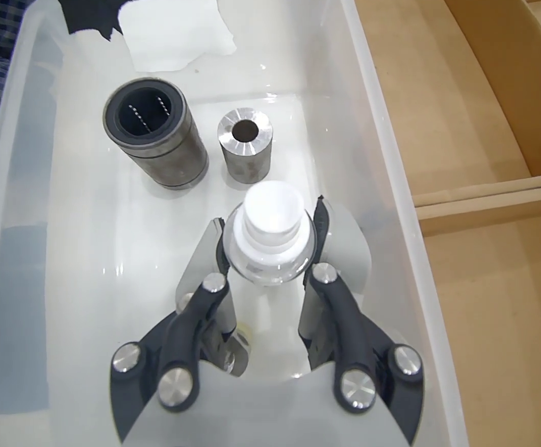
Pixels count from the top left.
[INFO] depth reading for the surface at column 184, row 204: 207 mm.
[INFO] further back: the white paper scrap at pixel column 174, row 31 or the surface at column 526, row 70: The surface at column 526, row 70.
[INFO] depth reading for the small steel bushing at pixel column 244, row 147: 165 mm.
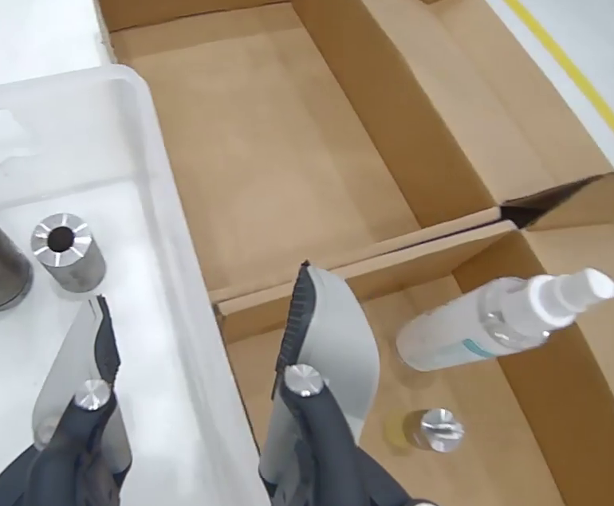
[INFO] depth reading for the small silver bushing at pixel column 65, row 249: 224 mm.
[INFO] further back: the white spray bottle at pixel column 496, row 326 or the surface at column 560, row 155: The surface at column 560, row 155.
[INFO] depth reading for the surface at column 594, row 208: 334 mm.
